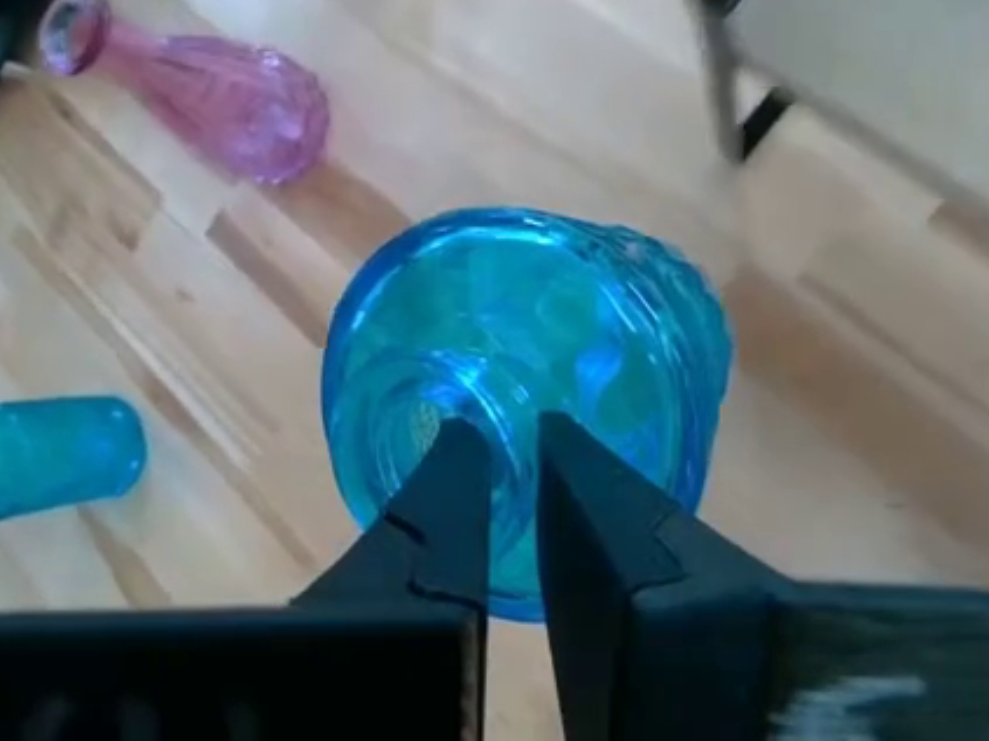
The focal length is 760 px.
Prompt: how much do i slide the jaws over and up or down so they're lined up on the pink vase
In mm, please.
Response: Left: 115 mm; up: 31 mm

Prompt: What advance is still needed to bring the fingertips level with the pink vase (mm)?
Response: 292 mm

